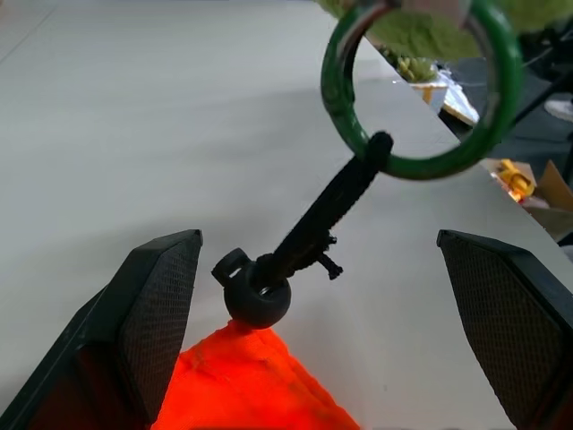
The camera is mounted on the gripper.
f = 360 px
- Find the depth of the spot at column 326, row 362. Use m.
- 0.131 m.
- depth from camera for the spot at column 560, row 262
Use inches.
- 6.9 in.
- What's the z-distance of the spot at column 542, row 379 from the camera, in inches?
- 2.4 in.
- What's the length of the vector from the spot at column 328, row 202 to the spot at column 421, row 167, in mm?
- 23 mm.
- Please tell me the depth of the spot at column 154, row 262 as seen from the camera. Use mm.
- 72 mm.
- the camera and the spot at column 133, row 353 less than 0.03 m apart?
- No.
